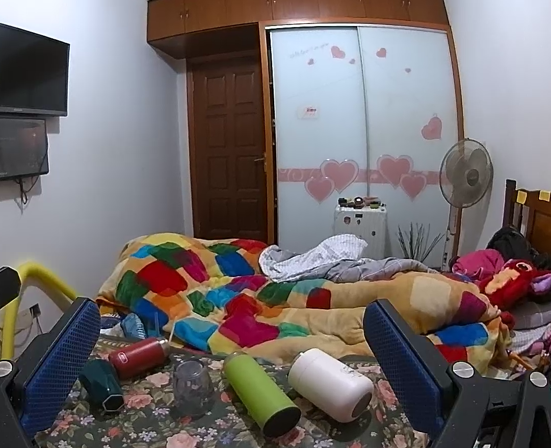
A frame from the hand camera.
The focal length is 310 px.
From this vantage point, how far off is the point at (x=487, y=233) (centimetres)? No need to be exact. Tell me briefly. Looking through the camera, the point at (x=487, y=233) is about 178 cm away.
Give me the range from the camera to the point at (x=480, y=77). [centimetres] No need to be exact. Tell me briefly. The z-distance from the camera to the point at (x=480, y=77) is 165 cm.
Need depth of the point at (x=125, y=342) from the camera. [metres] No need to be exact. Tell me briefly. The distance from the camera to the point at (x=125, y=342) is 0.79 m.
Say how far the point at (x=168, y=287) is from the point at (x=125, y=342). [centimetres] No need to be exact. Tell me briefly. Going straight from the point at (x=168, y=287) to the point at (x=125, y=342) covers 25 cm.
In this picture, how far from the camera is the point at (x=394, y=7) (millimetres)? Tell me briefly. Along the camera's viewing axis, the point at (x=394, y=7) is 1956 mm out.
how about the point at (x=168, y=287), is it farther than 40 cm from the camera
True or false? True.
